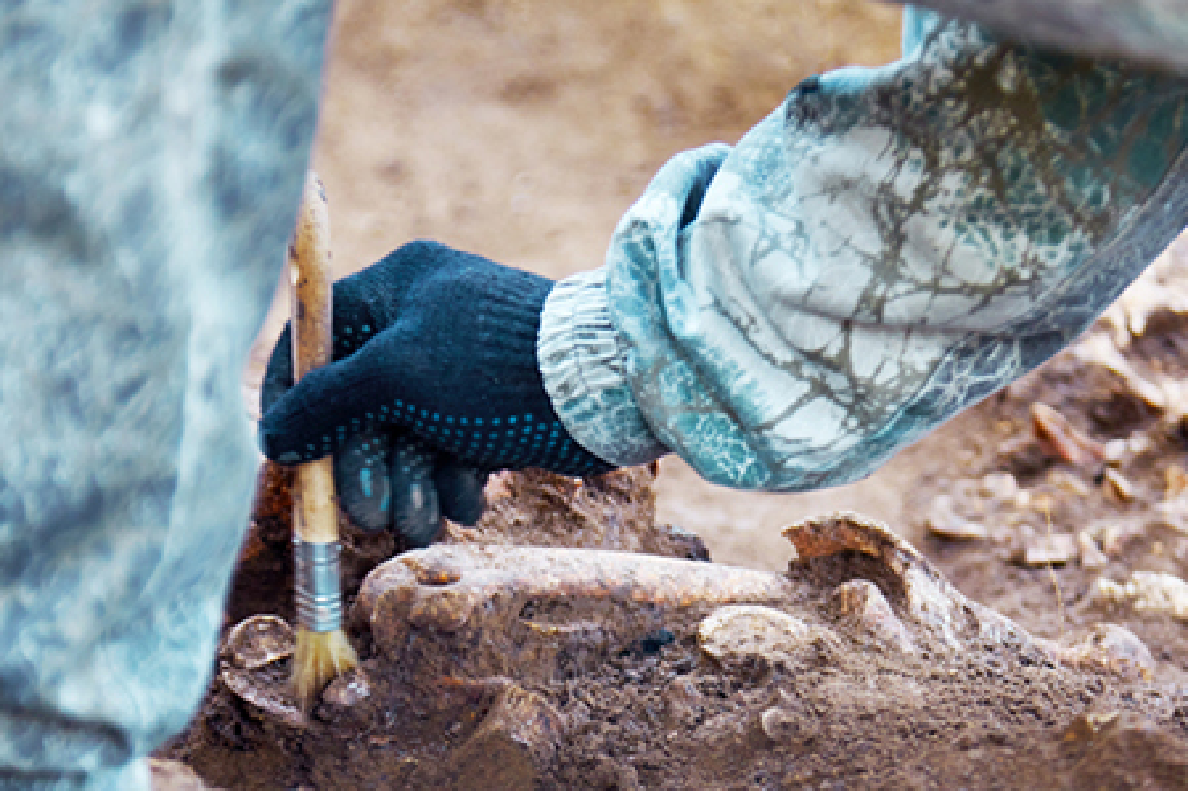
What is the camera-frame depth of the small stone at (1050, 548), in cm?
340.3
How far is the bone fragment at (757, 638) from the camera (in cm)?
203.1
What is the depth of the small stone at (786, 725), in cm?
172.1
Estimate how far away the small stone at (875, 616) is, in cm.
212.5
